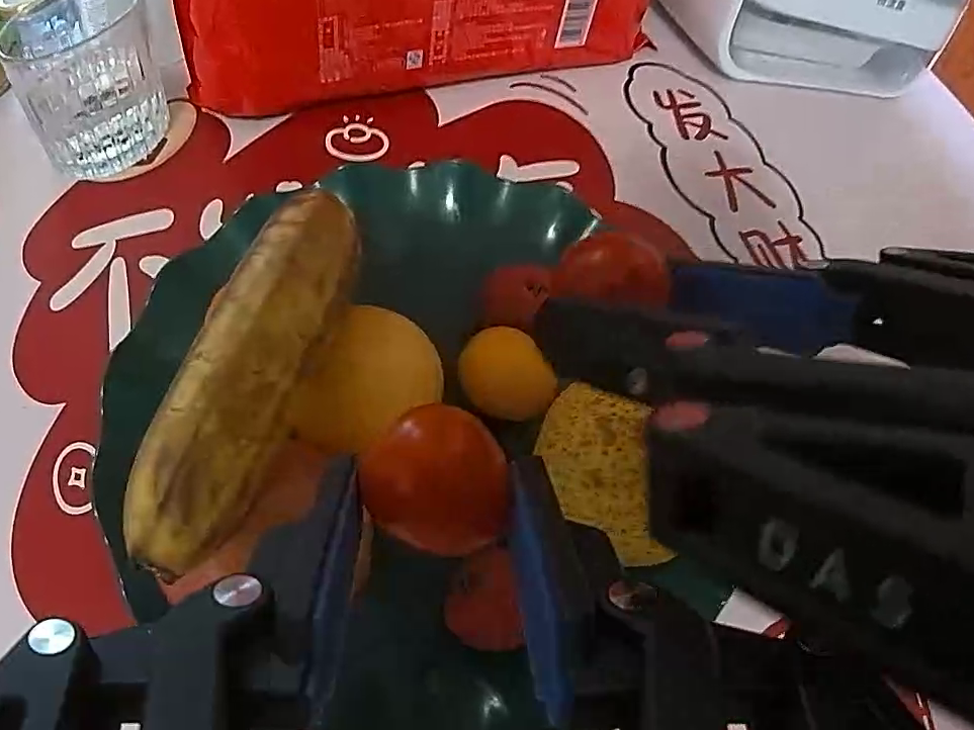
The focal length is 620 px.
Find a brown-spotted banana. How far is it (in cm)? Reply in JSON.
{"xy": [248, 383], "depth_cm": 13.8}
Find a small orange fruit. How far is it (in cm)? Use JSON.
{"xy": [506, 373], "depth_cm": 21.3}
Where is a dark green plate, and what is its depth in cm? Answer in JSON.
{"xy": [440, 211], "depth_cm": 26.7}
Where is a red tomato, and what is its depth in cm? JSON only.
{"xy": [437, 479], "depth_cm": 11.2}
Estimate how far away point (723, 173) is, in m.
0.326
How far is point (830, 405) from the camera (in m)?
0.068
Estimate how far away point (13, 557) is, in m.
0.192
